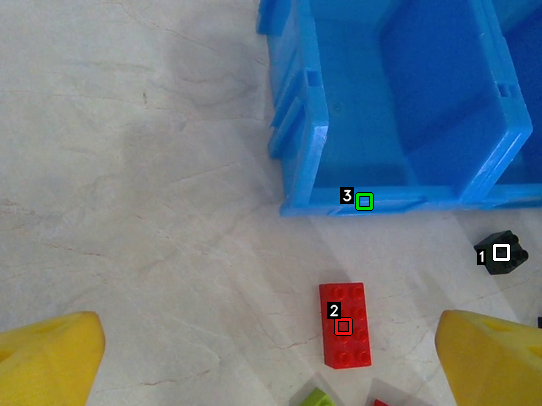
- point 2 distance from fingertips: 18.5 cm
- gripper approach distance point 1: 18.8 cm
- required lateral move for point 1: right
